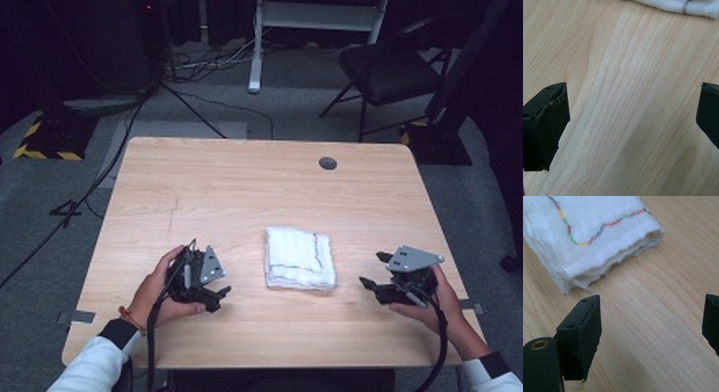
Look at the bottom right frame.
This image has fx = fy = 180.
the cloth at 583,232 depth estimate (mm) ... 167
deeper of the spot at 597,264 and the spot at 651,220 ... spot at 651,220
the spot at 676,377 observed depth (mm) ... 140
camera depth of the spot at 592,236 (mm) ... 168
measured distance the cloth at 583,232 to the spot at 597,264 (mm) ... 35
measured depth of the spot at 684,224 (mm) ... 237
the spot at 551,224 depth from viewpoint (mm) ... 166
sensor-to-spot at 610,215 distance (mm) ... 180
